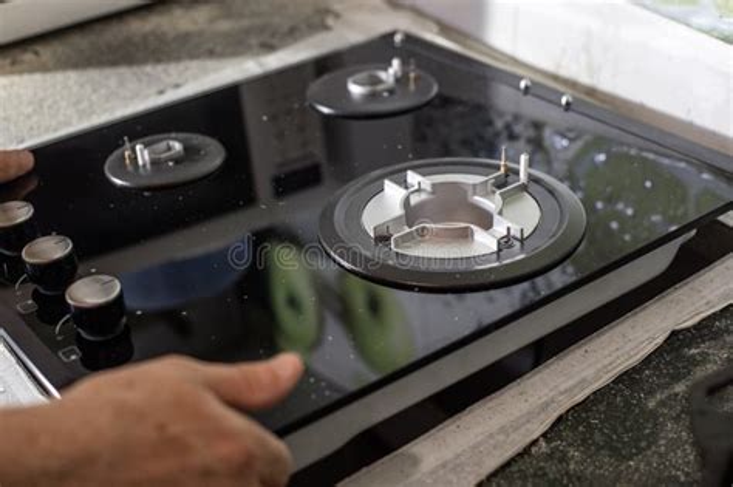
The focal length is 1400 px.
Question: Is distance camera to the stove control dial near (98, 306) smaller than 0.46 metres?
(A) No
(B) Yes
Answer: (A) No

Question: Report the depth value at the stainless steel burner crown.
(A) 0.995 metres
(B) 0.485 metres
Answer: (A) 0.995 metres

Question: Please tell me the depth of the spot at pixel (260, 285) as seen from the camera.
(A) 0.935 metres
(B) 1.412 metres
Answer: (A) 0.935 metres

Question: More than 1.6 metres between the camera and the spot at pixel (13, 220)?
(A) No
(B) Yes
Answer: (A) No

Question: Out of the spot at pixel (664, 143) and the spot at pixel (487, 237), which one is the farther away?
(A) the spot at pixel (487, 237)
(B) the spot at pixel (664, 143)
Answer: (B) the spot at pixel (664, 143)

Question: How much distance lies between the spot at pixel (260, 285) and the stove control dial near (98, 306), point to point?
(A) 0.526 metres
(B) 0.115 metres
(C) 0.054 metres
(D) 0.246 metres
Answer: (B) 0.115 metres

